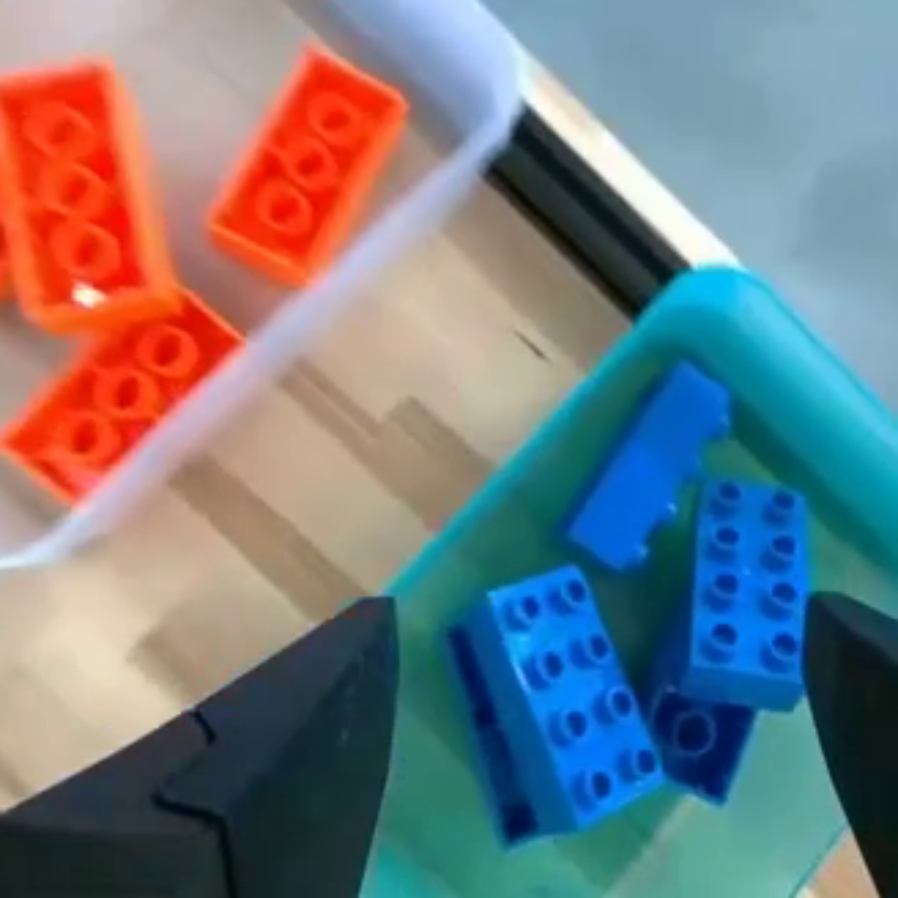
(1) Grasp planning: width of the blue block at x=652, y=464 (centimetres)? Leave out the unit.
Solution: 2.3
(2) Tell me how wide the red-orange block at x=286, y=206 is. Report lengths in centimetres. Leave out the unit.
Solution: 3.6
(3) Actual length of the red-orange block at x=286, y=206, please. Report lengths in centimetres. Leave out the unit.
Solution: 6.9
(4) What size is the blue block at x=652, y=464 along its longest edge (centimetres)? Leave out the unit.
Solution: 6.4
